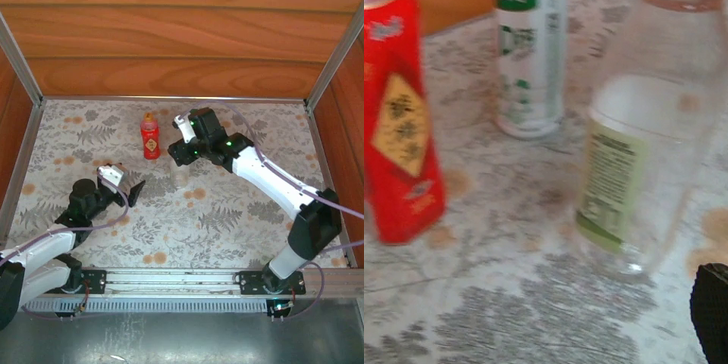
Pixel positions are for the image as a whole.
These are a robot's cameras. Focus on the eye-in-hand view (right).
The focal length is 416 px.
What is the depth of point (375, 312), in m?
0.259
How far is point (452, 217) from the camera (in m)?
0.318
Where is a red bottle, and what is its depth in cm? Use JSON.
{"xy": [374, 116], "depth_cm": 23.0}
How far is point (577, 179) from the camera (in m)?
0.344
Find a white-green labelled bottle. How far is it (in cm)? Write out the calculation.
Pixel: (530, 28)
Endpoints: (496, 13), (566, 13)
Size in pixels = 566 - 496 = 70 px
Actual size: about 5.5 cm
Depth = focal length * actual size / size in pixels = 416 * 5.5 / 70 = 32.7 cm
